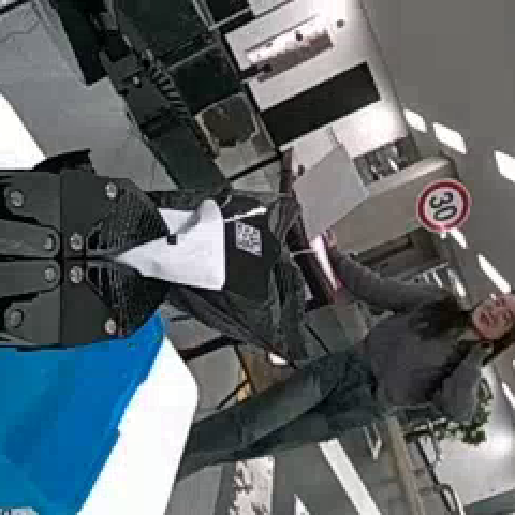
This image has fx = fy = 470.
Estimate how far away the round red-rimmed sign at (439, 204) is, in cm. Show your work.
Physical size ~ 43.7 cm
Edge pixels: (417, 204), (471, 204)
Size in pixels = 471 - 417 = 54 px
Depth = focal length * physical size / size in pixels = 470 * 43.7 / 54 = 380.4 cm
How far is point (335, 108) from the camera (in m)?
7.360
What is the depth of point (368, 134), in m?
7.485
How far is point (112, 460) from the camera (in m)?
0.572
